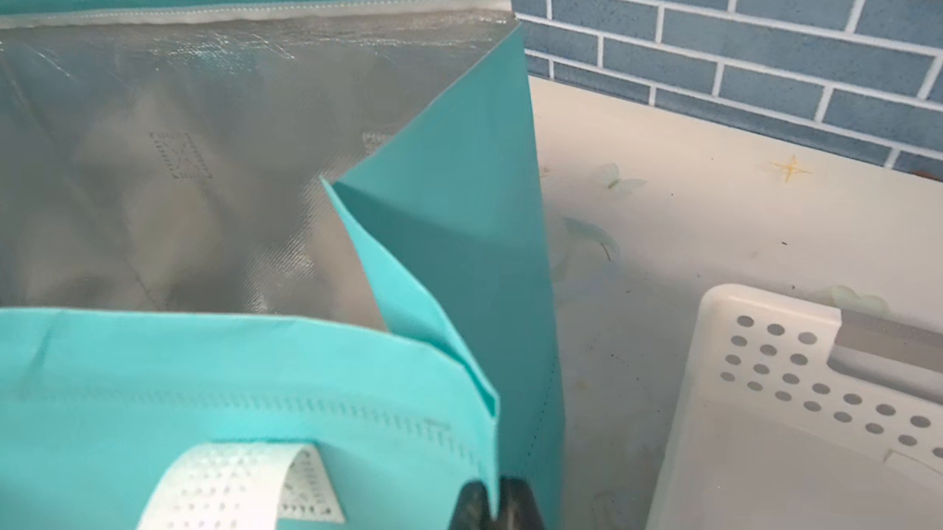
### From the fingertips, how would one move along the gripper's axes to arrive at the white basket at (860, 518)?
The white basket is 7.8 in to the right, 6.9 in down and 4.6 in forward.

